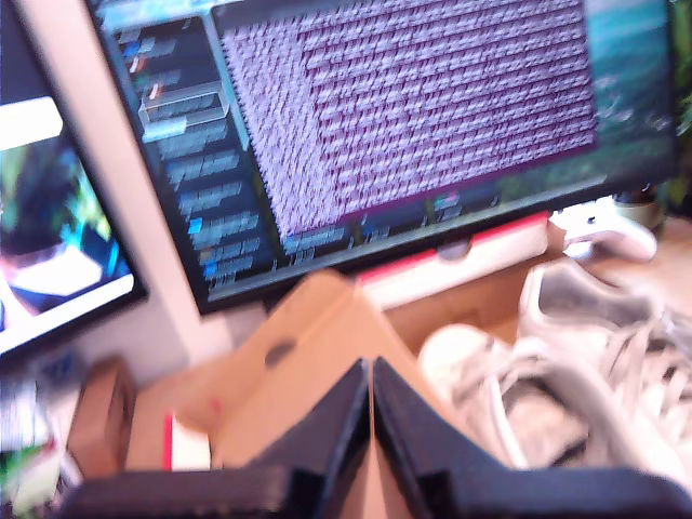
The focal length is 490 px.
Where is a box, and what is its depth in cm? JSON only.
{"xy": [100, 435], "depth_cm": 43.4}
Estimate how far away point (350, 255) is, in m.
0.491
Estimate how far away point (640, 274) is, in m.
0.597
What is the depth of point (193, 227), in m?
0.448
